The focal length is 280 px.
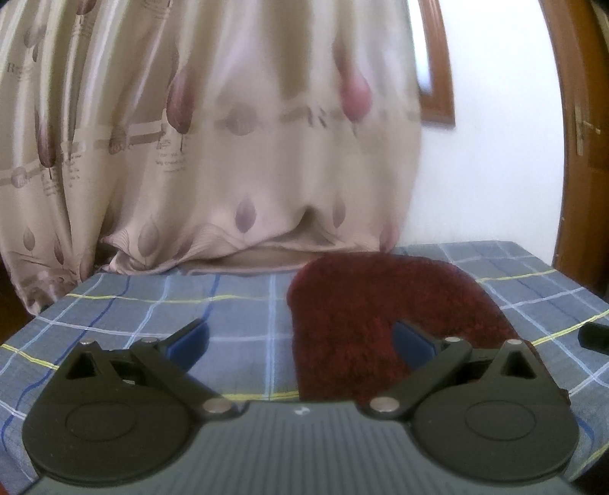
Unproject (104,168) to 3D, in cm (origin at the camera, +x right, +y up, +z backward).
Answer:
(-48.1, 20.4, -54.1)

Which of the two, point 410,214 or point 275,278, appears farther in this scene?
point 410,214

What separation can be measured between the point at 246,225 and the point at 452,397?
611 mm

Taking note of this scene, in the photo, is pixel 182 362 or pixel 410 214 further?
pixel 410 214

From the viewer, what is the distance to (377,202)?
641 mm

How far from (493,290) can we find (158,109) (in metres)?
0.846

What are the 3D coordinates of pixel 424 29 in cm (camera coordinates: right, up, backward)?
(30.9, 56.2, -49.6)

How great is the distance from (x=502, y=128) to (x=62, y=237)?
1.282 meters

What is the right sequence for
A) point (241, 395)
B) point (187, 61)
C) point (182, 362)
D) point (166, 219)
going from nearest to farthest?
point (182, 362)
point (241, 395)
point (187, 61)
point (166, 219)

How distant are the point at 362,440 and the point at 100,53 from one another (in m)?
0.787

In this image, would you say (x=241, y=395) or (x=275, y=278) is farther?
(x=275, y=278)

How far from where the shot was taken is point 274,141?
59.2 centimetres

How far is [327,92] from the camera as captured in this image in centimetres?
50.8

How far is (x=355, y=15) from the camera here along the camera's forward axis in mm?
483

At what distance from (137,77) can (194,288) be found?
563 mm

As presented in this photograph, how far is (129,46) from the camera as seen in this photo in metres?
0.458

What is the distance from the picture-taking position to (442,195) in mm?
643

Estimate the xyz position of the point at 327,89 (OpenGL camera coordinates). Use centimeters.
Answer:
(5.3, 33.2, -50.8)

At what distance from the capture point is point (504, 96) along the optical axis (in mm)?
539

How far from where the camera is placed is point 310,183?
56.2 centimetres

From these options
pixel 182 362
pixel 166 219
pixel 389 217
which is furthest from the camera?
pixel 389 217

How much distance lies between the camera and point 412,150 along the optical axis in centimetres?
59.0

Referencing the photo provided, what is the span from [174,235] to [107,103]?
1.235 feet
